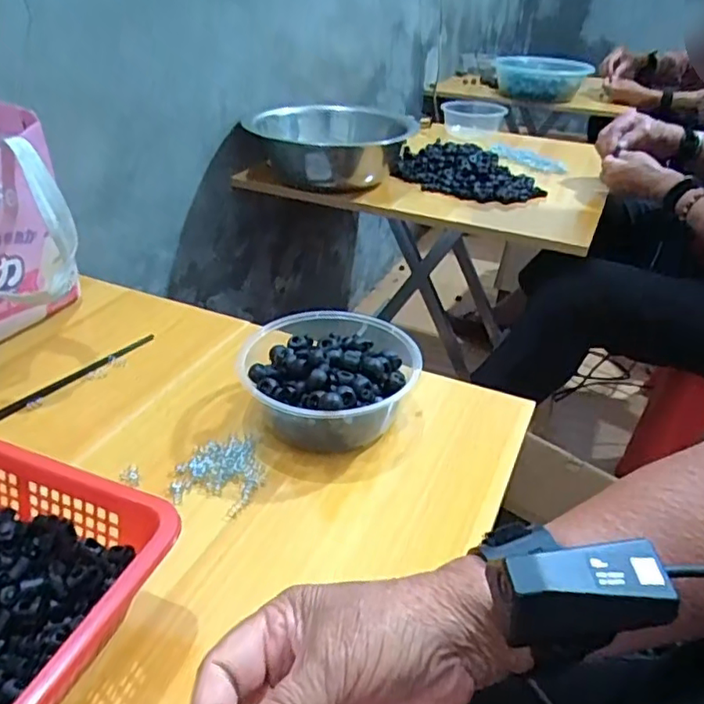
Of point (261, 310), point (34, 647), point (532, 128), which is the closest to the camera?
point (34, 647)

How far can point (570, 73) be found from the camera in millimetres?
1657

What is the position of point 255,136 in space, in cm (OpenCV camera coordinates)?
(-14.5, -32.3, 90.7)

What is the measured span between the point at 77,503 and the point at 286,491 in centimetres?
14.4

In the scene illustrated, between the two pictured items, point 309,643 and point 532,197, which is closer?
point 309,643

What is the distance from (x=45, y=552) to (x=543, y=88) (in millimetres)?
1669

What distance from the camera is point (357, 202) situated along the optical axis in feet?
3.114

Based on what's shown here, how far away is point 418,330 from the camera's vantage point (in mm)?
1588

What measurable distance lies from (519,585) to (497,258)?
5.691 ft

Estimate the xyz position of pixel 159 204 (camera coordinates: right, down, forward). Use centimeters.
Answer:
(-28.0, -21.4, 87.8)

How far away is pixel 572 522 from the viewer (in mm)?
299

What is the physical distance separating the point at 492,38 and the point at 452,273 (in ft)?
2.709

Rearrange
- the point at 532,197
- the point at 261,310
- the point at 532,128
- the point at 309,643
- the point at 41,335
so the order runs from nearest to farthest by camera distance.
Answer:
the point at 309,643 → the point at 41,335 → the point at 532,197 → the point at 261,310 → the point at 532,128

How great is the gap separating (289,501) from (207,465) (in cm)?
6.8

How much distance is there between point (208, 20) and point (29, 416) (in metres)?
0.651

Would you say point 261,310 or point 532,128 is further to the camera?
point 532,128

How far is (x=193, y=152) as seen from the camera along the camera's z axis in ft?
2.960

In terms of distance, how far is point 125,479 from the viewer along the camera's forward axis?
43.4 centimetres

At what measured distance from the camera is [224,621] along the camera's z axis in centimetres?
35.2

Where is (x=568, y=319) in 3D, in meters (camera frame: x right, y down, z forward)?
(0.336, -0.050, 0.942)

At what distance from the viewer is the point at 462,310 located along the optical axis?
1.761 m

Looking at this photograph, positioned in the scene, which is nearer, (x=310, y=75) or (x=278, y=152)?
(x=278, y=152)

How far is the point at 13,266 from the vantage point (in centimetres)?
54.0
